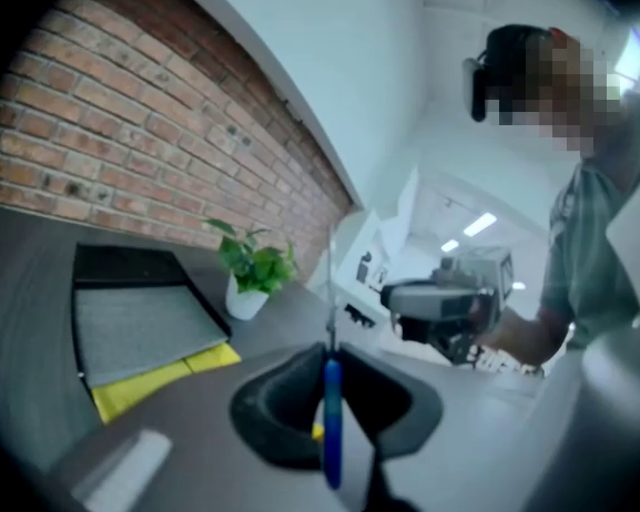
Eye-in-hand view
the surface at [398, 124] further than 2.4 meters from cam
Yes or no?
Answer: no
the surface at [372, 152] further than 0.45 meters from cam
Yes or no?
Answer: yes
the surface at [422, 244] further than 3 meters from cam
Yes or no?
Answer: yes
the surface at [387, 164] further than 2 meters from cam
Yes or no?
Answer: no
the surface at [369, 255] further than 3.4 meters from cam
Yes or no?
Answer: no
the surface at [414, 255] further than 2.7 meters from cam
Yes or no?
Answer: yes
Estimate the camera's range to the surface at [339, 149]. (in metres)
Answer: about 0.7 meters
